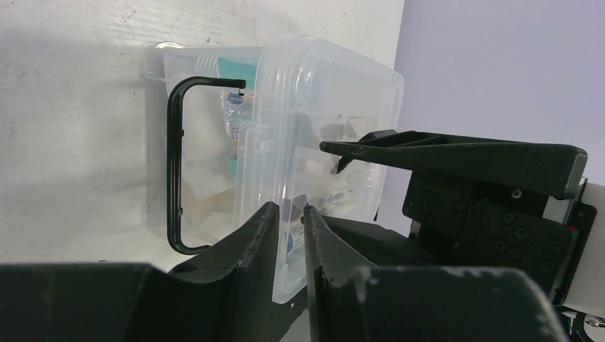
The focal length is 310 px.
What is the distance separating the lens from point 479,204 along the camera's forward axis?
0.559ft

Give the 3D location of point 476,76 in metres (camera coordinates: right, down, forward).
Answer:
(0.419, -0.234, 0.727)

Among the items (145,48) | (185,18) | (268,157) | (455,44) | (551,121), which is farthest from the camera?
(455,44)

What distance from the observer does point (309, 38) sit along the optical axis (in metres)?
0.16

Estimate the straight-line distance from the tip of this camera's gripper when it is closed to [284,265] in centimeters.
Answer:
5.6

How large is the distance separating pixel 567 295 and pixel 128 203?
273 mm

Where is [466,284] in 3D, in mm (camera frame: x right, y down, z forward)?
(17, 11, 32)

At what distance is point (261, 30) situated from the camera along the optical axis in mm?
318

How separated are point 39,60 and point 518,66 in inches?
32.87

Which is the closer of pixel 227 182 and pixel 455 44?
pixel 227 182

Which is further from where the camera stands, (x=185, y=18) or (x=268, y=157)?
(x=185, y=18)

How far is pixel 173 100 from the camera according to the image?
0.536ft

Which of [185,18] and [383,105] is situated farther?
[383,105]

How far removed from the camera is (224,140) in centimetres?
23.7

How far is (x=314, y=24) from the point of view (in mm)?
404

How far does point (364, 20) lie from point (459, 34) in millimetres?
326

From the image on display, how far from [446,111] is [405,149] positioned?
2.300 ft

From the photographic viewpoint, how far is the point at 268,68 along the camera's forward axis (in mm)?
155

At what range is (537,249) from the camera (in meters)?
0.14

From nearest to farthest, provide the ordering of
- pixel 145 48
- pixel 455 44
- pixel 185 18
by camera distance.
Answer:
pixel 145 48 → pixel 185 18 → pixel 455 44

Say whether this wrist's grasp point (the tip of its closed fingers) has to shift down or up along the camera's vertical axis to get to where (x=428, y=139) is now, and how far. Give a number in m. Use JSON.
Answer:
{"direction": "up", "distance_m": 0.040}

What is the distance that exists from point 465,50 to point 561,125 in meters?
0.27

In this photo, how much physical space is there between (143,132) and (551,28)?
816mm

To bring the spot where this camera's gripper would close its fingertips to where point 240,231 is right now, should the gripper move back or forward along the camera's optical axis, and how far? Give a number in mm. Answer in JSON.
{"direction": "back", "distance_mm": 46}

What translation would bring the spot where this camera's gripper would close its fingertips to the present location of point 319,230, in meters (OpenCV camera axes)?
(0.011, 0.002, -0.045)

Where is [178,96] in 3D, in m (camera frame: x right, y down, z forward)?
(-0.065, -0.042, 0.165)

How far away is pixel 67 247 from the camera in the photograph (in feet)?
0.66
